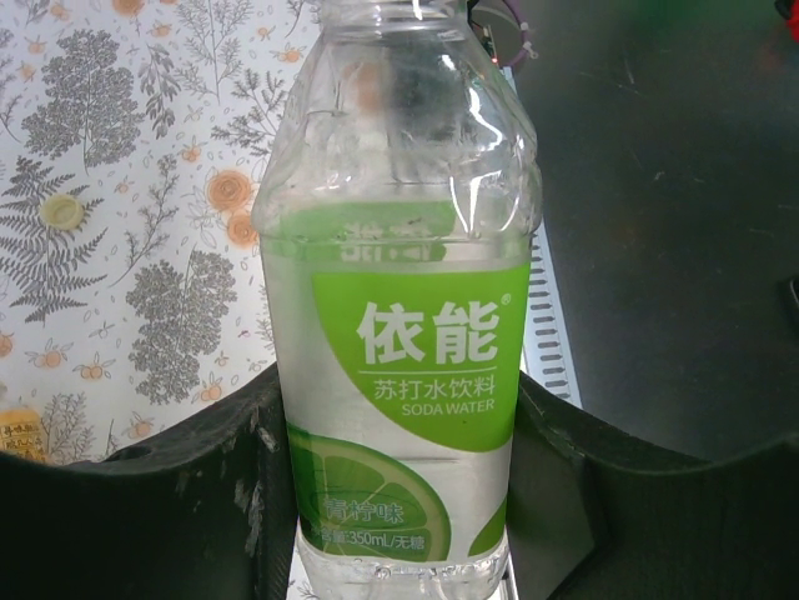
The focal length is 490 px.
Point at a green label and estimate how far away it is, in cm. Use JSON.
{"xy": [428, 343], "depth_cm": 8.9}
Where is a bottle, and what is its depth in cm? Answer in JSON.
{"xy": [397, 211], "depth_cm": 8.2}
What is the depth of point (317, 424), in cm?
9.9
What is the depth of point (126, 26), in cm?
48.2
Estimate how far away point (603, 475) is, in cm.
6.7
